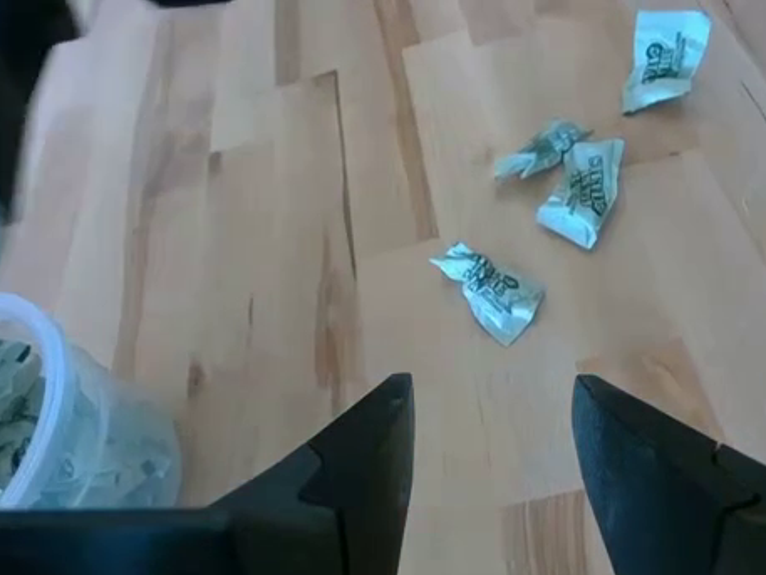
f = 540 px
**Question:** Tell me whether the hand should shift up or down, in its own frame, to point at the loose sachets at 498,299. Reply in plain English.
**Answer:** In the gripper's frame, the vertical direction toward the loose sachets at 498,299 is down.

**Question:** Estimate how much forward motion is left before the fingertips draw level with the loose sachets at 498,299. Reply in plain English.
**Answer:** The remaining forward travel before the fingers are even with the loose sachets at 498,299 is 12.2 centimetres.

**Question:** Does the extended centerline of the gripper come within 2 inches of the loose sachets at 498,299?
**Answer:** yes

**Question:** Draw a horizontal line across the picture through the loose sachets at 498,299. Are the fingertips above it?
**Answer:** No.

